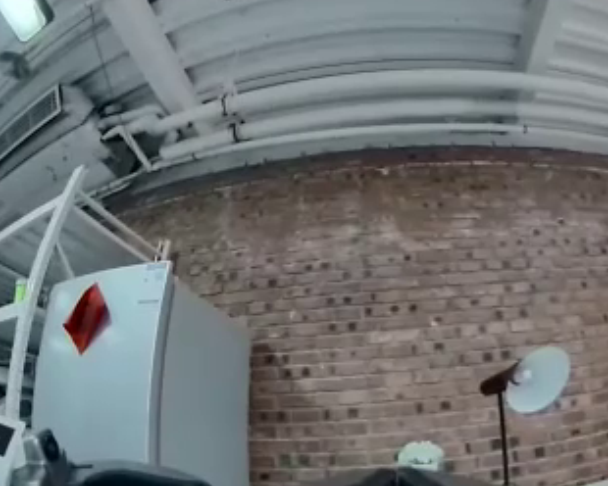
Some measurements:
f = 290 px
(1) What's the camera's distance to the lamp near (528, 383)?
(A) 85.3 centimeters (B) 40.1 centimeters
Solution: (B) 40.1 centimeters
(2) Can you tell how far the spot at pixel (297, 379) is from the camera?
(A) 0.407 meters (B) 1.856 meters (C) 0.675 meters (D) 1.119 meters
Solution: (D) 1.119 meters
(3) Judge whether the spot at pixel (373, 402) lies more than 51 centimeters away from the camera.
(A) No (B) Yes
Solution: (B) Yes
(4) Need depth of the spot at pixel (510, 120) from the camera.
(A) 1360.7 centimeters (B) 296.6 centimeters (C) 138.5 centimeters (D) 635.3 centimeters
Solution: (C) 138.5 centimeters
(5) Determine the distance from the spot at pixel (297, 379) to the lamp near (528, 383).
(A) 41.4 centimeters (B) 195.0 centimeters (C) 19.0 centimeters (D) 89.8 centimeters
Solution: (D) 89.8 centimeters
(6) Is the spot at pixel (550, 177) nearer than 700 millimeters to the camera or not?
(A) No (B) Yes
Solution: (A) No
